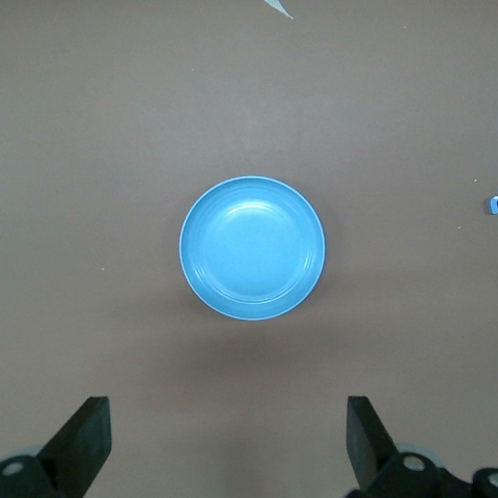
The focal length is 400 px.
Measured at the fingertips, my distance to the blue plate at (x=253, y=244) is forty centimetres.
